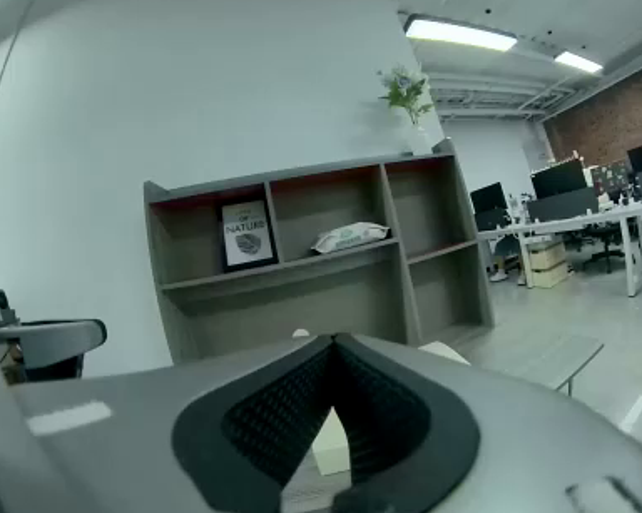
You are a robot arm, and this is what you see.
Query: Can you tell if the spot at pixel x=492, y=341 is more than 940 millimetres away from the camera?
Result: Nope
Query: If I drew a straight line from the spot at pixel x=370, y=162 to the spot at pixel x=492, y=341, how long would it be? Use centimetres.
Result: Around 60.0 centimetres
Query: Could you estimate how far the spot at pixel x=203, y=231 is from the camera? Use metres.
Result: Around 0.695 metres
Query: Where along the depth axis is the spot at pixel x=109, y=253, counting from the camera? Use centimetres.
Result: Around 66.3 centimetres
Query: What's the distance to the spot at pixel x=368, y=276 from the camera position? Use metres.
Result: Around 0.764 metres
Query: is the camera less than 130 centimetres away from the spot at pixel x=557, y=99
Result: Nope
